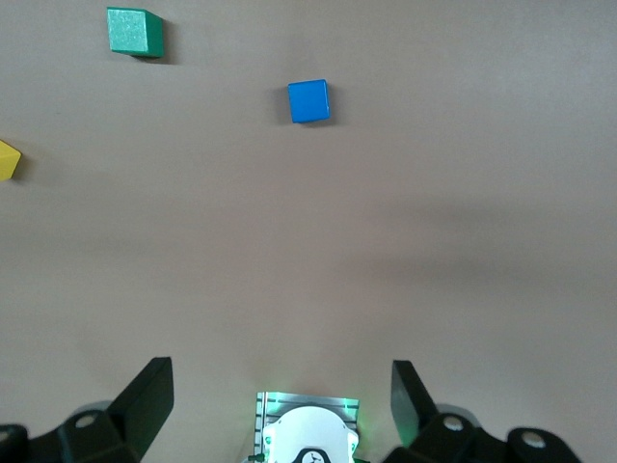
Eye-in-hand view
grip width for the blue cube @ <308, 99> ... 2.0 inches
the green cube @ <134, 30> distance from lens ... 18.0 inches
